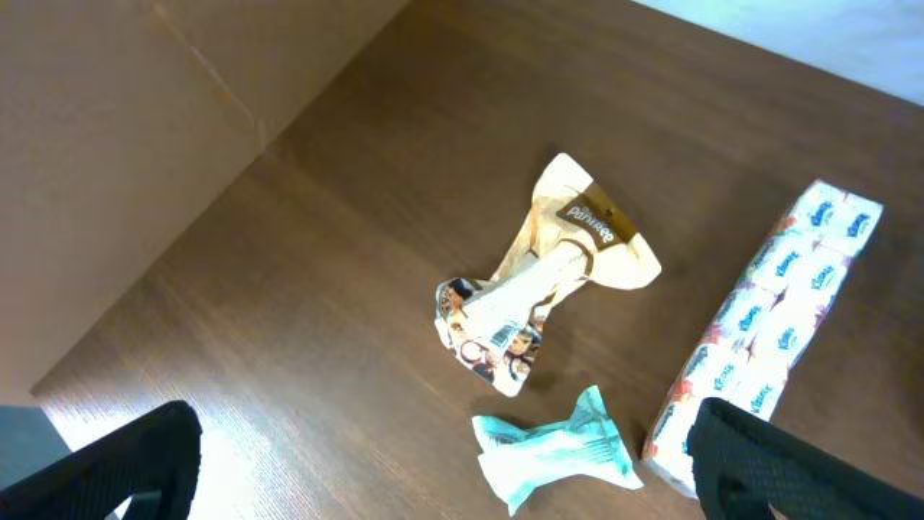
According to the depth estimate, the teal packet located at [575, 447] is 362 mm from the camera.
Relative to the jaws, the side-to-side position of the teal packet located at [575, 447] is 87 mm right.
